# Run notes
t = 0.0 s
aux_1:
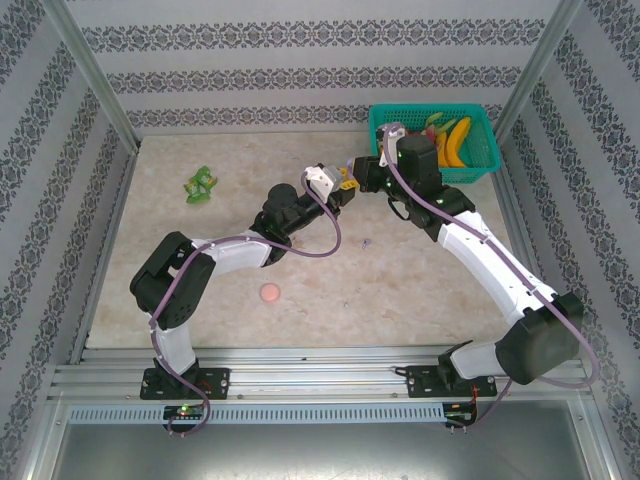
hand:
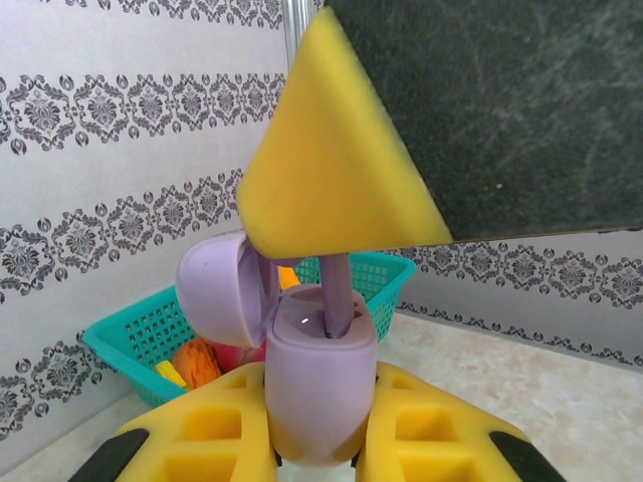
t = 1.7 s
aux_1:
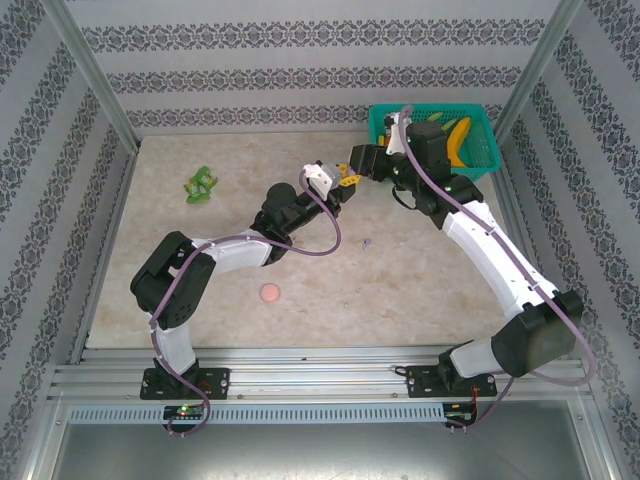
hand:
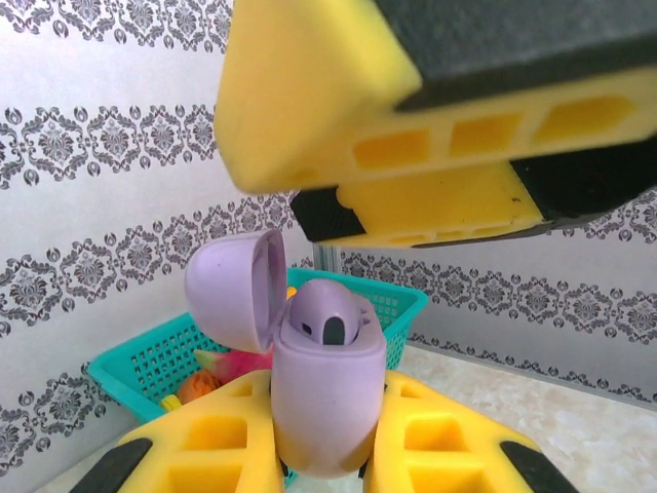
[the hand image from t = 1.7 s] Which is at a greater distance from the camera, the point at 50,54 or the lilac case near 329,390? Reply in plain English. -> The point at 50,54 sits farther back.
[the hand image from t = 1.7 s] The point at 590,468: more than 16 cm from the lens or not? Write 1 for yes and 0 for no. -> 1
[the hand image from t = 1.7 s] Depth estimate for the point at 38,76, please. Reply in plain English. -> The point at 38,76 sits about 38.0 cm away.
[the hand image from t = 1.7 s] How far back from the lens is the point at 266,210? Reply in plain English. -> About 64.4 cm from the camera.
